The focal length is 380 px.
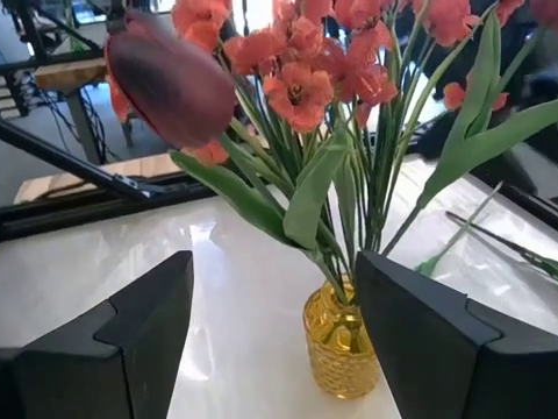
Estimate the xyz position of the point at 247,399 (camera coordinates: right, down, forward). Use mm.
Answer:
(-29, 167, 330)

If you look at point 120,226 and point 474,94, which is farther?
point 120,226

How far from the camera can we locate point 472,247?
18.69 inches

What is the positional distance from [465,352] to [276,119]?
146 mm

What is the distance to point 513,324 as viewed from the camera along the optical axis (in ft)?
0.227

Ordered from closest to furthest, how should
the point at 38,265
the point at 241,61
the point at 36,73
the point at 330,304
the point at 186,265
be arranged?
the point at 186,265 < the point at 241,61 < the point at 330,304 < the point at 38,265 < the point at 36,73

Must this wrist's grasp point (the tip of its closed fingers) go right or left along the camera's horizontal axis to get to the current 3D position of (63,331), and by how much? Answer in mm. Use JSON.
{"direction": "left", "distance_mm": 37}

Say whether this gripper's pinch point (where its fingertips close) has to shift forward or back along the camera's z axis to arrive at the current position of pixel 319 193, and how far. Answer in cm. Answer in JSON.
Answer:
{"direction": "forward", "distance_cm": 5.9}

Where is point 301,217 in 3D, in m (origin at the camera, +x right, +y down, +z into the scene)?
(0.010, 0.003, 0.179)

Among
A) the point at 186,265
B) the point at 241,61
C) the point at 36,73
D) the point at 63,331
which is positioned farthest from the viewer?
the point at 36,73

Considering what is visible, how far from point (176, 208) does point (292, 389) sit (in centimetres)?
32.8

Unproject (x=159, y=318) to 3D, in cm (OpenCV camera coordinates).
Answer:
(-2.3, 2.1, 7.2)

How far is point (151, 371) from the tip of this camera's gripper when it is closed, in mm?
50

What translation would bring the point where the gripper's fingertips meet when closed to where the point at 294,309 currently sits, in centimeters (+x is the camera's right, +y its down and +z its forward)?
(1.4, 8.9, 29.9)

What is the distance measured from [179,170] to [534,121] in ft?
1.715

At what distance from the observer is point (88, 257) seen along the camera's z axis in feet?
1.584

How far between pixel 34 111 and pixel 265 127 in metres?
1.637

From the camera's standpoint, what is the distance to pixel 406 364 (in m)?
0.084

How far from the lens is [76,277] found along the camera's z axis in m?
0.456

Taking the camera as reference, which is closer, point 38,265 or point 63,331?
point 63,331

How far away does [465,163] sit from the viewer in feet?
0.740

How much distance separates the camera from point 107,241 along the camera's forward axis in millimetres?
511

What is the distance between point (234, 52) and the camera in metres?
0.179

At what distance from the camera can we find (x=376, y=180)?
252mm

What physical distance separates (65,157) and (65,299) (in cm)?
19.3

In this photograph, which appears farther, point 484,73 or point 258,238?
point 258,238

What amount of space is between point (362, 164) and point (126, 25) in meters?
0.170
